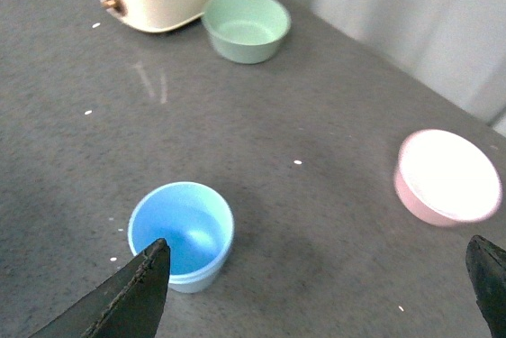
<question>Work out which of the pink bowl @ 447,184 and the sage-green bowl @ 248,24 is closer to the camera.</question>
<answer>the pink bowl</answer>
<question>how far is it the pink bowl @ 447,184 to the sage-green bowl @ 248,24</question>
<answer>approximately 376 millimeters</answer>
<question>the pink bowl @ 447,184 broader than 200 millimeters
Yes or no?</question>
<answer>no</answer>
